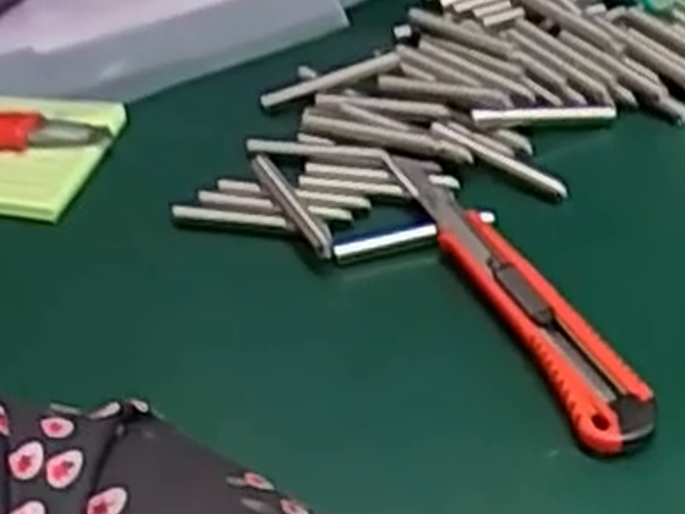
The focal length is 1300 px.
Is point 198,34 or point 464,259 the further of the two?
point 198,34

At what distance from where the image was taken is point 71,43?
0.586 m

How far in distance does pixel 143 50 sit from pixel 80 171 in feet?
0.235

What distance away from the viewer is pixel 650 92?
0.511 meters

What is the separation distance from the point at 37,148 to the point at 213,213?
0.088m

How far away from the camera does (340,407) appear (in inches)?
19.45

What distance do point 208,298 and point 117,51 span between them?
5.25 inches

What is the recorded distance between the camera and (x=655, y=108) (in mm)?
512

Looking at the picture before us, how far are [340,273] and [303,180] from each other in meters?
0.047

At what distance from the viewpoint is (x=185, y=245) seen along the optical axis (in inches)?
19.40

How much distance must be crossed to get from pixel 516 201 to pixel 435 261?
42 mm

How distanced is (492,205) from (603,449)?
130 millimetres

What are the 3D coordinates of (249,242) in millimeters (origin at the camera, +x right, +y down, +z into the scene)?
(-34, -5, 485)

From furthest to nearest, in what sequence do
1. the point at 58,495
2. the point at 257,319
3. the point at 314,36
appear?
the point at 314,36 → the point at 257,319 → the point at 58,495

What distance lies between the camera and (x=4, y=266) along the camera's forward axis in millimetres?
512

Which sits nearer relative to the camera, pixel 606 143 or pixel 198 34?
pixel 606 143

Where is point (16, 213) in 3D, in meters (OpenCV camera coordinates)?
(-0.124, -0.016, 0.506)

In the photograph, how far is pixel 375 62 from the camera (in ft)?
1.753

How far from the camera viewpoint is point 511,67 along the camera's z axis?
20.70 inches

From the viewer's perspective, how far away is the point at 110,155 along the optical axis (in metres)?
0.524

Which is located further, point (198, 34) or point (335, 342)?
point (198, 34)

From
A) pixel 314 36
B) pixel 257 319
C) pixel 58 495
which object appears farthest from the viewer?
pixel 314 36

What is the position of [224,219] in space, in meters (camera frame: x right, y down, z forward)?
(-0.043, -0.014, 0.487)
